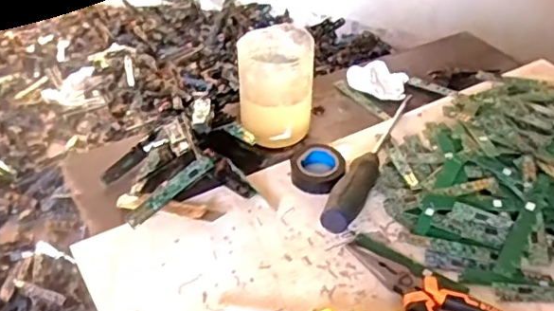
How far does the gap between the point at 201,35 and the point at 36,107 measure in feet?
1.340

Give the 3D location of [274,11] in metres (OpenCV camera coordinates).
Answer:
(-0.007, -0.349, 1.445)

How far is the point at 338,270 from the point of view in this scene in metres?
0.480

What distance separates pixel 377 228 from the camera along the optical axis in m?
0.514

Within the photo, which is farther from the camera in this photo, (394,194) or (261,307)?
(394,194)

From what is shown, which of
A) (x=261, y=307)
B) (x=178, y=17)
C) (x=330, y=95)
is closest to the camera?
(x=261, y=307)

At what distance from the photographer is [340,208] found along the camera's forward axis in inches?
19.28

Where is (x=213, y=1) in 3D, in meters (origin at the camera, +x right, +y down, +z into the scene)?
(-0.159, -0.386, 1.491)

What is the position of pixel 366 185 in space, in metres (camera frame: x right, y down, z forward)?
(0.079, 0.026, 0.525)

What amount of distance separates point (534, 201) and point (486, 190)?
0.040 metres

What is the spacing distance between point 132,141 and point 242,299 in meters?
0.223

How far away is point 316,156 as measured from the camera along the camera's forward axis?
0.568 meters

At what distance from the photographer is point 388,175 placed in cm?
55.8

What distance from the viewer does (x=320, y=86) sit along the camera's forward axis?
27.66 inches

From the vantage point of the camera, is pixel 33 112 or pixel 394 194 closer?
pixel 394 194

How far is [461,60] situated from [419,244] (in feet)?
1.244

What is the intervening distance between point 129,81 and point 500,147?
99.3 centimetres

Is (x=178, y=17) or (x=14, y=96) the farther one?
(x=178, y=17)

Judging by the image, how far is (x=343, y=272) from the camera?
1.569 ft

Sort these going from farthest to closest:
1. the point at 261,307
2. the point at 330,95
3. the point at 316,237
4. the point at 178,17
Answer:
1. the point at 178,17
2. the point at 330,95
3. the point at 316,237
4. the point at 261,307

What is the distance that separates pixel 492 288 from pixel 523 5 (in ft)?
3.271

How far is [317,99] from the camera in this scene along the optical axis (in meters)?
0.685

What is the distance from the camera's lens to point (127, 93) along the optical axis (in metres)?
1.338
